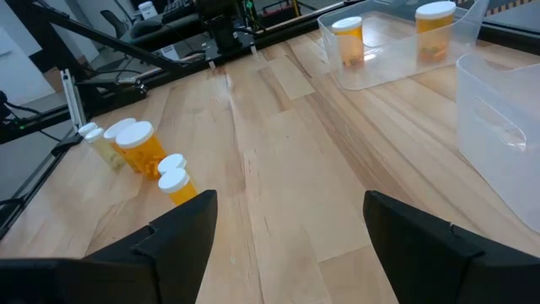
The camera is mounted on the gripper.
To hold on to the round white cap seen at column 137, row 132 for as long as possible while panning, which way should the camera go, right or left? left
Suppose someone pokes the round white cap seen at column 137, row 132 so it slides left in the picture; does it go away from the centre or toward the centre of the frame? away from the centre
